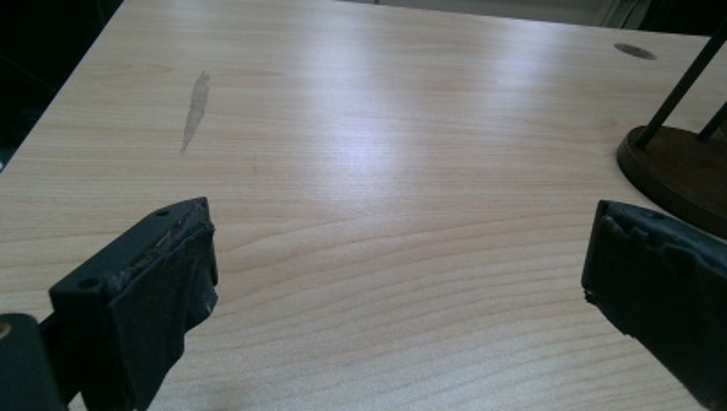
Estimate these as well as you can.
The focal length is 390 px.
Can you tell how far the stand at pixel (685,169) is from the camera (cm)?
23.4 centimeters
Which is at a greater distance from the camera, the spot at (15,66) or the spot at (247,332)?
The spot at (15,66)
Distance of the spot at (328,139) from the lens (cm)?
22.3 centimeters
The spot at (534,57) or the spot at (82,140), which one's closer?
The spot at (82,140)
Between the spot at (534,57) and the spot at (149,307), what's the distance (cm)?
42.2 centimeters
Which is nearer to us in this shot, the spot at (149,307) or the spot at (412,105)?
The spot at (149,307)
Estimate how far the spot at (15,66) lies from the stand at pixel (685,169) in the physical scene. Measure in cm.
133.6 centimeters
